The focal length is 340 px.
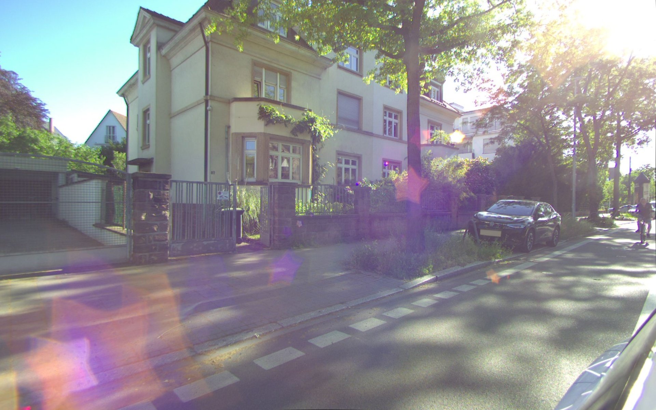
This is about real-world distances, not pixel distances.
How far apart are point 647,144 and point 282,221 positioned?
39.1 meters

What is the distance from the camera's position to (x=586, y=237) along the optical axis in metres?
15.1

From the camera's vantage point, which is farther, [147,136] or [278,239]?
[147,136]

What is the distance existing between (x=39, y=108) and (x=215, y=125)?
37.6 metres

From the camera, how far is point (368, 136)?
19.6m

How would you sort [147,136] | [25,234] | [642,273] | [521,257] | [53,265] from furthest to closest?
1. [147,136]
2. [25,234]
3. [521,257]
4. [642,273]
5. [53,265]

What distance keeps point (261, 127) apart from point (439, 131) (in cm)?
1432

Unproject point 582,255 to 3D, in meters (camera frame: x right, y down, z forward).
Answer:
(7.51, 1.52, 9.85)

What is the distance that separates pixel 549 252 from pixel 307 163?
940 cm

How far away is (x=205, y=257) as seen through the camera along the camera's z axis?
25.1ft

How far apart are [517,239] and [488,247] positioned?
1833mm

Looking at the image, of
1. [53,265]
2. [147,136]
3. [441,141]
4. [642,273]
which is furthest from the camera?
[441,141]

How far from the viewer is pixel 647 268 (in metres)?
7.95

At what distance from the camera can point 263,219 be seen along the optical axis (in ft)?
33.2

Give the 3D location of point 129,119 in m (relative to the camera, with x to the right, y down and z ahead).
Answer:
(-12.53, -5.07, 21.86)

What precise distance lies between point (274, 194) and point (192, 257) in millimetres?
2710

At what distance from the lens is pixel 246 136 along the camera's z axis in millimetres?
13467

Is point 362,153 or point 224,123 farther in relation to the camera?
point 362,153

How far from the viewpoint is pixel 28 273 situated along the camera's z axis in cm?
582

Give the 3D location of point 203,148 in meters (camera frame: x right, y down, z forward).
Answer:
(-4.80, -2.03, 13.51)

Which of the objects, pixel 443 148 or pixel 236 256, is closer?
pixel 236 256

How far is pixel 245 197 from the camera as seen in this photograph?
12.4 meters

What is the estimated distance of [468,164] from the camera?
2184cm
